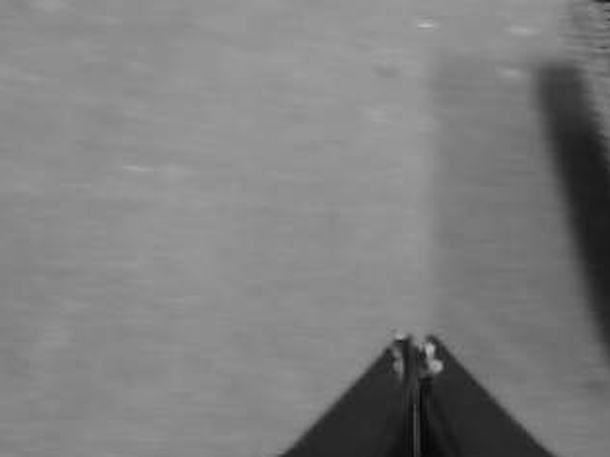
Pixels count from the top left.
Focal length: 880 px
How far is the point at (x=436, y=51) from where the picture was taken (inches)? Maybe 20.0 inches.
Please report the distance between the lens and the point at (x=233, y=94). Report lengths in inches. Close to 17.7 inches.
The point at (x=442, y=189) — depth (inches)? Estimated at 15.2 inches.
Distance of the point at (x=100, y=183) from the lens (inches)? Its depth is about 14.8 inches.
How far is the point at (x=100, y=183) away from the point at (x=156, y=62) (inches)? Around 4.7 inches, point to point.
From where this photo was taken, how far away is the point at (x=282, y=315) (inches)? It's about 12.4 inches away.
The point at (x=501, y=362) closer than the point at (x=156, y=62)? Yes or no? Yes.
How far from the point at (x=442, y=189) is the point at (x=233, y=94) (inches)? That's roughly 4.9 inches.
